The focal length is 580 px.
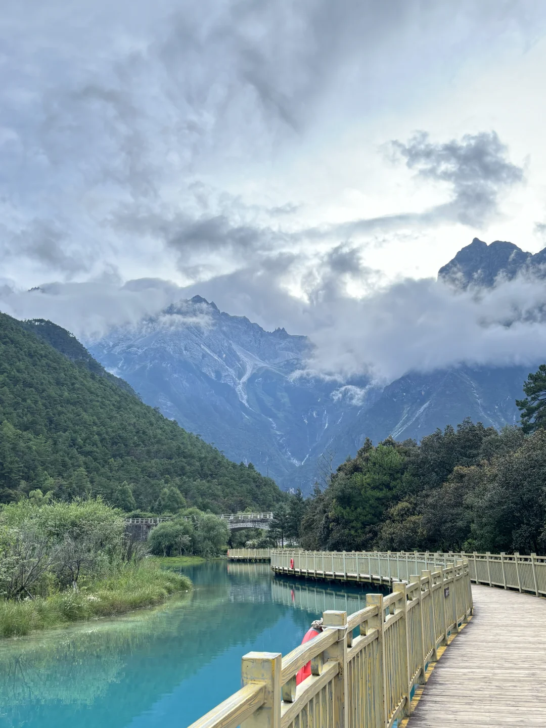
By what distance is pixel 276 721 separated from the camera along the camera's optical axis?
8.86 ft

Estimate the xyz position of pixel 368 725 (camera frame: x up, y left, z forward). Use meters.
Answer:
(-3.02, -0.80, 4.84)

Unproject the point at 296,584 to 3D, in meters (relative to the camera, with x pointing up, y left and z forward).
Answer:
(-16.04, -1.67, 42.16)

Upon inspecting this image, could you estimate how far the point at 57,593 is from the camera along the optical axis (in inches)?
920

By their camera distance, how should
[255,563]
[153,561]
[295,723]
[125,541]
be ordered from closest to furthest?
[295,723] < [125,541] < [153,561] < [255,563]

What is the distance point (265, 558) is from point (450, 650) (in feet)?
219

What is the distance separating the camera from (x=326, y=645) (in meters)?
3.94

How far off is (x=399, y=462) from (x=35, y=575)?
3018 centimetres

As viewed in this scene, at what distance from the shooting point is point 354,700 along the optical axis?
174 inches

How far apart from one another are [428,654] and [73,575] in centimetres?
2124

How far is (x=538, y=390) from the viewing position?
46.3m

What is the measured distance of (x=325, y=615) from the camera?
4.17 m

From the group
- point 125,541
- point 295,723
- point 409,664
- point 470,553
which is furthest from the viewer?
point 125,541

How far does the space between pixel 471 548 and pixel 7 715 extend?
2597 centimetres

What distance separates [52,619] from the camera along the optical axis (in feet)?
69.7

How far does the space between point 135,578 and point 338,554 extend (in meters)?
13.1

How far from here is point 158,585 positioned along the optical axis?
104 feet

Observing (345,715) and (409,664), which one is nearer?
(345,715)

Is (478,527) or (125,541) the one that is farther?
(125,541)

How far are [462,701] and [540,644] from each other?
4.35 m

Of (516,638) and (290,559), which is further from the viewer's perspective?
(290,559)

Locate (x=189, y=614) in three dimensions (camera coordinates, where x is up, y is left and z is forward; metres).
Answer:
(-11.15, 3.72, 25.81)

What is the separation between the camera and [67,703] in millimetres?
13055
